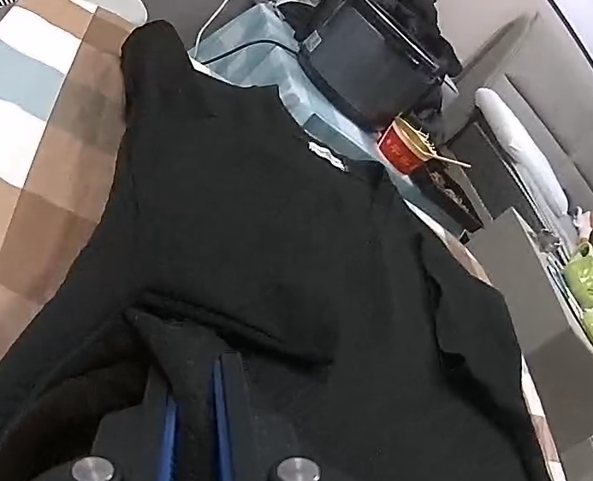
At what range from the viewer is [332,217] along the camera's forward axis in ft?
1.417

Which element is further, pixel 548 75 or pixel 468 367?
pixel 548 75

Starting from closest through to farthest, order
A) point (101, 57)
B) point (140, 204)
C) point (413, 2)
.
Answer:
point (140, 204), point (101, 57), point (413, 2)

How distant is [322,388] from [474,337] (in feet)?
0.749

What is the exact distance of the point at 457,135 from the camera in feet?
8.138

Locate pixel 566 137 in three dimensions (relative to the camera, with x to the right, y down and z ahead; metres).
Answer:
(1.637, -0.590, 2.853)

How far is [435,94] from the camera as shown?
1445mm

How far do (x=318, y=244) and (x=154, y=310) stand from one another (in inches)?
7.17

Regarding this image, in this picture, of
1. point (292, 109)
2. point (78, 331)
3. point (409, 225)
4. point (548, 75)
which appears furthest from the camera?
point (548, 75)

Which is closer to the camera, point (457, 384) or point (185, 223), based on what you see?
point (185, 223)

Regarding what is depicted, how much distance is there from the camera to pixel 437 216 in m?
1.132

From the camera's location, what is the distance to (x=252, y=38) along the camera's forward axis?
118.6 cm

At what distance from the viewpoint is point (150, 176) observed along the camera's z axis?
28.5cm

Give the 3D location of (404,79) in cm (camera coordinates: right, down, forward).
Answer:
(22.9, -32.6, 104.7)

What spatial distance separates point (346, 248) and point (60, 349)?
27.8 centimetres

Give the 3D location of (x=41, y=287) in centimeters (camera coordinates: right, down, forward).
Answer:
(-10.8, 2.1, 20.9)

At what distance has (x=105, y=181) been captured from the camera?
0.284 meters

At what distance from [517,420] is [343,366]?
0.223 meters

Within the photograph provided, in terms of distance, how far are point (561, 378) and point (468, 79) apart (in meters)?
1.981

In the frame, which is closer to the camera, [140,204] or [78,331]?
[78,331]

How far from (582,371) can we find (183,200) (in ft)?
2.877

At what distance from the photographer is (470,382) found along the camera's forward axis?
0.428 meters

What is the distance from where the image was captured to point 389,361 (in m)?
0.371
